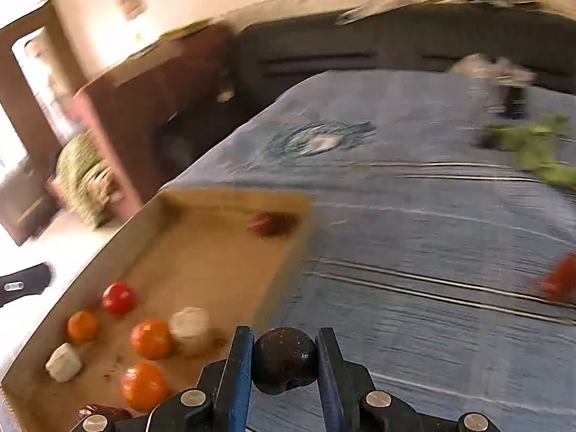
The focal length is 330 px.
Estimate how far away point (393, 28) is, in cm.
100.1
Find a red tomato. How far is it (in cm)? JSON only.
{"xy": [119, 298], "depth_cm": 27.0}
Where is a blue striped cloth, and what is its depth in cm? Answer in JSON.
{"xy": [444, 363], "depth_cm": 18.3}
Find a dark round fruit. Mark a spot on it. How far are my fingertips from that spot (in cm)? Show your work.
Where the fingertips would meet: at (282, 341), depth ≈ 12.9 cm
Dark round fruit: at (284, 360), depth ≈ 10.8 cm
Forward = object depth − fingertip depth = 10.8 − 12.9 = -2.1 cm
Right of the fingertips ≈ 0.0 cm
Down from the fingertips ≈ 0.1 cm
Distance = √(forward² + right² + down²) = √((-2.1)² + 0.0² + 0.1²) = 2.1 cm
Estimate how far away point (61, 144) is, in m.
2.534
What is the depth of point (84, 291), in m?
0.294
